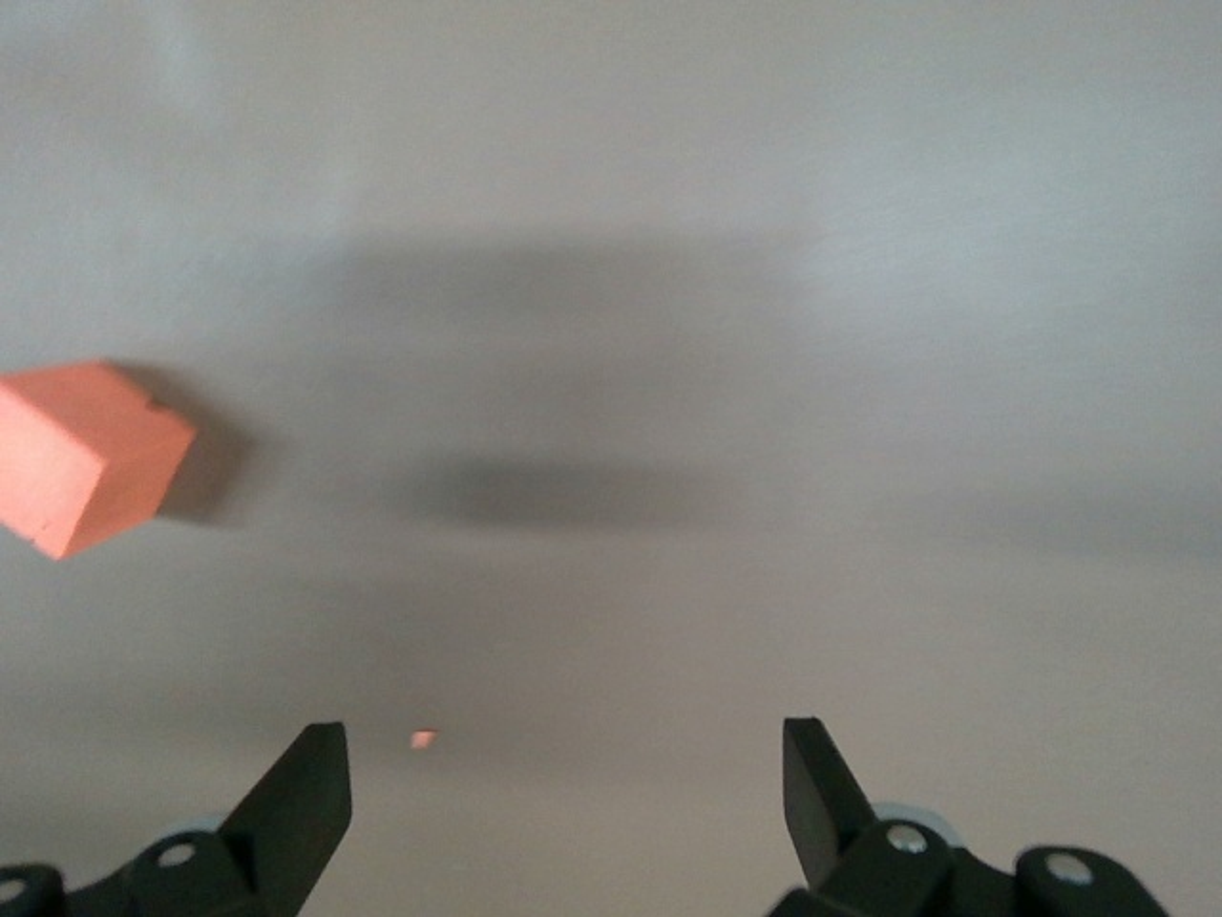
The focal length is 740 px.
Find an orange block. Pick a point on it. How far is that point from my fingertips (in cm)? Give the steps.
Where the fingertips would meet: at (567, 730), depth ≈ 16.4 cm
Orange block: at (90, 453), depth ≈ 32.0 cm
Forward = object depth - fingertip depth = 32.0 - 16.4 = 15.6 cm
Right of the fingertips ≈ -21.9 cm
Down from the fingertips ≈ -6.3 cm
Total distance = sqrt(forward^2 + right^2 + down^2) = sqrt(15.6^2 + (-21.9)^2 + (-6.3)^2) = 27.6 cm
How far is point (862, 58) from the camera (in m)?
0.294
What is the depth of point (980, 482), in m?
0.327
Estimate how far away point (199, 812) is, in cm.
44.6
